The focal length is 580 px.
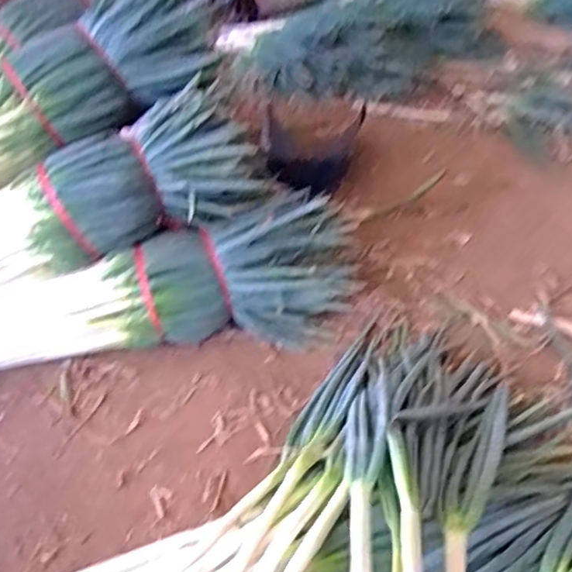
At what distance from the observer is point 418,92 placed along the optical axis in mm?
2507

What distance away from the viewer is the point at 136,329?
4.002 feet

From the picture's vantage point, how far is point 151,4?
3.983 ft

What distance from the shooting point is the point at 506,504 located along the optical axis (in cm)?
90.2

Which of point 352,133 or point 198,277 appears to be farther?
point 352,133

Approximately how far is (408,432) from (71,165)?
83.3 centimetres

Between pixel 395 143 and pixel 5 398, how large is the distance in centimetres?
151.9

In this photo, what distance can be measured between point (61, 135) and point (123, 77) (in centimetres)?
18.0

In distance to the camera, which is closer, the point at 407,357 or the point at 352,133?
the point at 407,357

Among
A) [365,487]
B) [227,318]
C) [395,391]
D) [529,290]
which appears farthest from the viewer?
[529,290]

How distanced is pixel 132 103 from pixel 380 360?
760 millimetres

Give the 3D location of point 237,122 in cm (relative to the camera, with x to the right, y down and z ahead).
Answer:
(-10.4, -34.1, 123.8)

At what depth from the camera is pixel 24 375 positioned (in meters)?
1.227

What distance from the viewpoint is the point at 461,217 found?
1.718 meters

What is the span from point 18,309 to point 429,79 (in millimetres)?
2029

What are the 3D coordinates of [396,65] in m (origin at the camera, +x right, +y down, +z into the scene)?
(0.466, -0.947, 2.641)

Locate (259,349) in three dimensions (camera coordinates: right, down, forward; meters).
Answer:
(-0.061, 0.142, 1.282)

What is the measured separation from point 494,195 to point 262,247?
0.895m

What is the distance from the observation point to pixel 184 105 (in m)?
1.192

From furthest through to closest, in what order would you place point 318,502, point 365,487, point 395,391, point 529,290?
point 529,290, point 395,391, point 318,502, point 365,487

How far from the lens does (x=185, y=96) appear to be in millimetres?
1186

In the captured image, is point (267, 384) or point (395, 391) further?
point (267, 384)

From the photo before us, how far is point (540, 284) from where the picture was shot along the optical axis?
1.447 meters
